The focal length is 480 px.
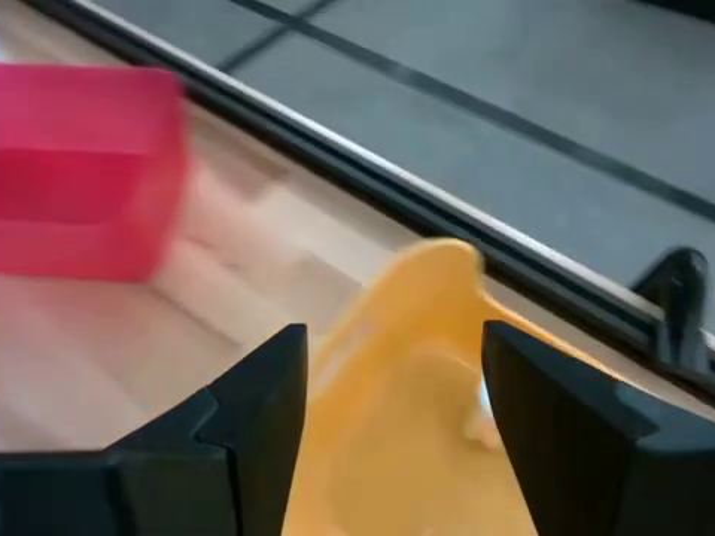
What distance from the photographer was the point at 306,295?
295mm

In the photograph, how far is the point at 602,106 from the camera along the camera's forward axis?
5.281 feet

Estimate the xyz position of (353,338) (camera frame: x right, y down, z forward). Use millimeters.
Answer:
(-2, 31, 213)

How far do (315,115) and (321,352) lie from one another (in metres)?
1.491

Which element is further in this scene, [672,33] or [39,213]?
[672,33]

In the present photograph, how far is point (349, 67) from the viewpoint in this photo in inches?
67.90

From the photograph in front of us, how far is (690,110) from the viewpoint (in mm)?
1596

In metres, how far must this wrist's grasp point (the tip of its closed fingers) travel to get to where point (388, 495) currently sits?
0.154

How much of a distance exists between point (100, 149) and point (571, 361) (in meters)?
0.370

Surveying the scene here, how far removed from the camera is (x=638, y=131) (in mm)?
1543

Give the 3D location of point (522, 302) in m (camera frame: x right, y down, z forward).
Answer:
(0.098, 0.021, 0.289)

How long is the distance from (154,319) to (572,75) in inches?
71.23

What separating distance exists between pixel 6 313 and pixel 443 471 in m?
0.267

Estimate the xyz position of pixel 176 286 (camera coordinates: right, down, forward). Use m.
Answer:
(-0.111, 0.011, 0.299)

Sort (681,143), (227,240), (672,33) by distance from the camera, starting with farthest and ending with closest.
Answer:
1. (672,33)
2. (681,143)
3. (227,240)

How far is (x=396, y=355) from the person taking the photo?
0.264 m

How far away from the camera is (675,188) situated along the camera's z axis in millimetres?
1410

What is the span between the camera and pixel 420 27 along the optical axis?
6.104 ft

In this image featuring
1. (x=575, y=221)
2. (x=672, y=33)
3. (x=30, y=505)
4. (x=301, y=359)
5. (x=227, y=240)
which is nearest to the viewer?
(x=30, y=505)

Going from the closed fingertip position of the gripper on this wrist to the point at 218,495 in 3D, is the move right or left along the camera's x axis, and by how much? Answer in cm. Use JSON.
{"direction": "left", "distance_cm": 2.7}

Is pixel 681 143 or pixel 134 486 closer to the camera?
pixel 134 486

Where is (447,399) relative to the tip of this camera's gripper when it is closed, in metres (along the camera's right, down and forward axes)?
(0.037, 0.052, 0.149)

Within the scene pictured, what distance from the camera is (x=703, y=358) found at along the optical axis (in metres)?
0.244

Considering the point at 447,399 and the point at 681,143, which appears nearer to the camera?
the point at 447,399

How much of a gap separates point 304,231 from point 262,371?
0.799 feet

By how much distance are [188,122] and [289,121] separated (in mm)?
84

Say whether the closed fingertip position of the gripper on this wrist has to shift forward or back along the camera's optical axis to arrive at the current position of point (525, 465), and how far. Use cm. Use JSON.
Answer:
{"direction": "back", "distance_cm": 2.2}
